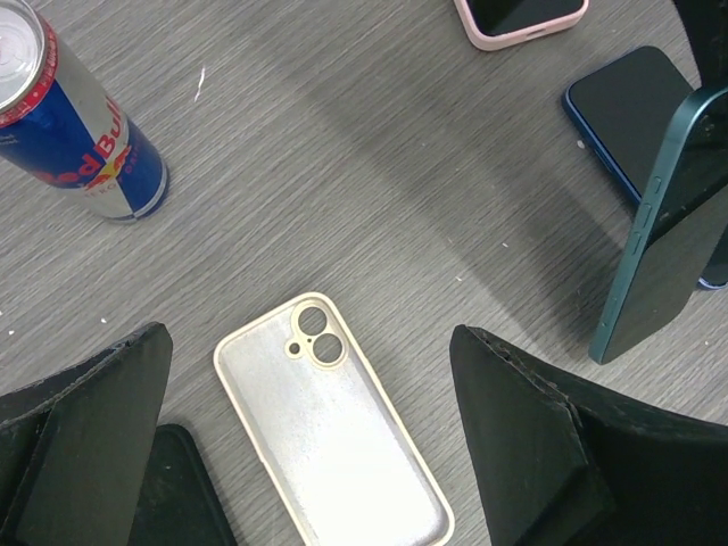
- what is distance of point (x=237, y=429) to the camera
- Point (x=237, y=429) sits about 27.2 centimetres away.
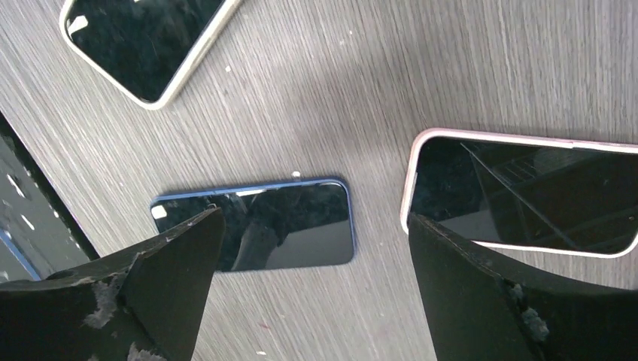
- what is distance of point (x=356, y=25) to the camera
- Point (x=356, y=25) sits about 18.6 centimetres away.
